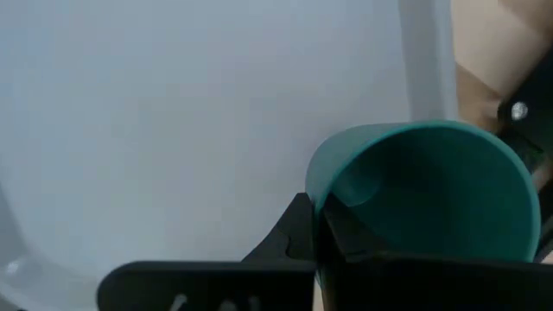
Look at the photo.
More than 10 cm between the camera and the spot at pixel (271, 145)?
yep
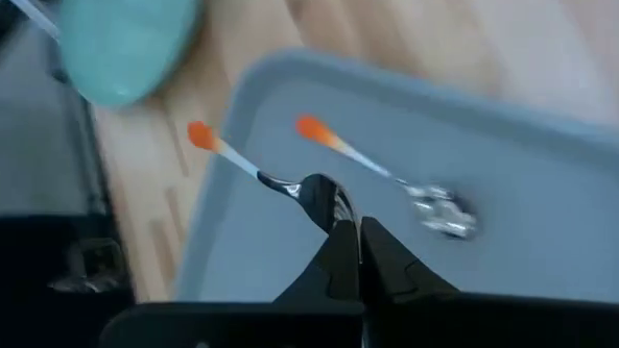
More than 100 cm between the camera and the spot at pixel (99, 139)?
nope
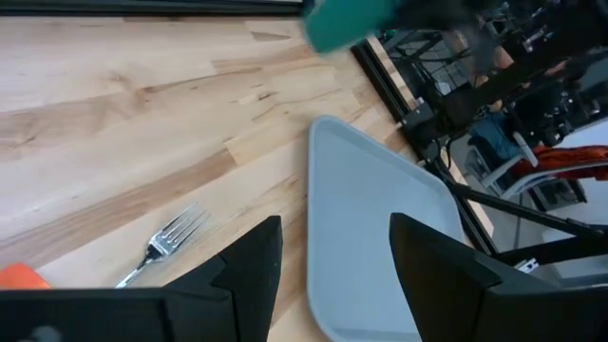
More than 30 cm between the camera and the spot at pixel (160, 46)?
yep
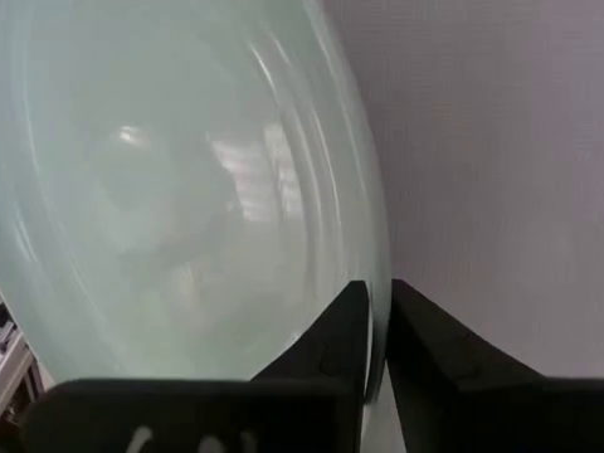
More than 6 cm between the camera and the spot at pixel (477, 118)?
yep
